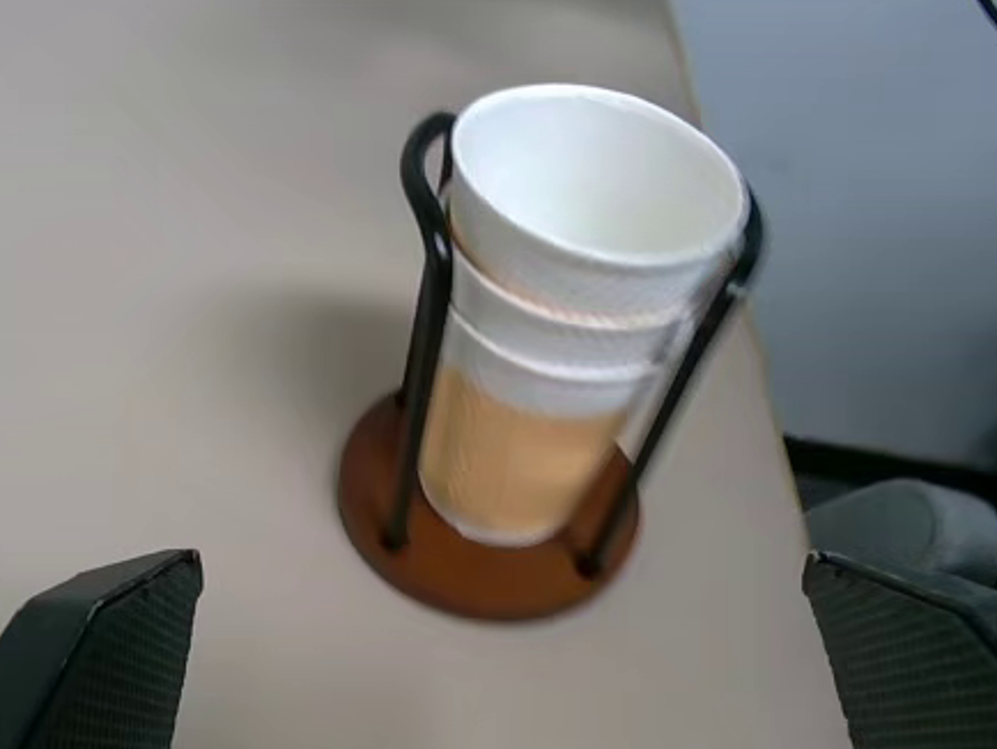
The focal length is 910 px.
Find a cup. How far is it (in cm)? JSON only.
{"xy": [593, 203], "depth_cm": 24.3}
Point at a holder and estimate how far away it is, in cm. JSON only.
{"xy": [469, 577], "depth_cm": 29.2}
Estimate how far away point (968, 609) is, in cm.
7.6
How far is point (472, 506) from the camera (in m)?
0.29
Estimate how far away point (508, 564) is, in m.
0.30
